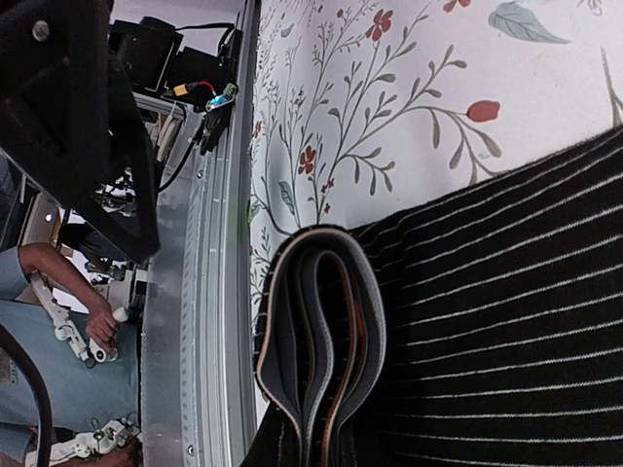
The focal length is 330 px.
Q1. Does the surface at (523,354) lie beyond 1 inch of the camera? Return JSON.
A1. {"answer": true}

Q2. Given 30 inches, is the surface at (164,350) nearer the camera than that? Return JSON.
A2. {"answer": true}

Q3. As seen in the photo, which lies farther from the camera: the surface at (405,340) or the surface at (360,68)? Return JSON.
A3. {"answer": "surface at (360,68)"}

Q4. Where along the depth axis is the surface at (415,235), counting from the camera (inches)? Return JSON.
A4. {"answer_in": 3.8}

